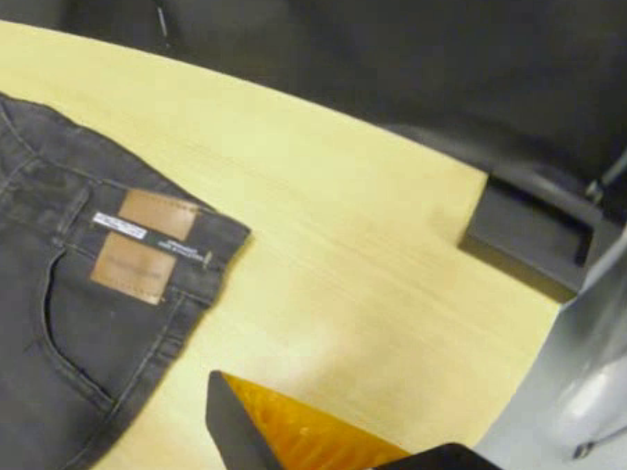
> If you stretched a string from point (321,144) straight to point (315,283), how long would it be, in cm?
approx. 8.3 cm
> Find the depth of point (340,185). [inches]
approx. 8.7 in
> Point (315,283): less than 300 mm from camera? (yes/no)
yes
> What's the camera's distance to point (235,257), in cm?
approx. 20.4 cm
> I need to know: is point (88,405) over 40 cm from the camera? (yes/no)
no
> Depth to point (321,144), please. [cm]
approx. 23.3 cm
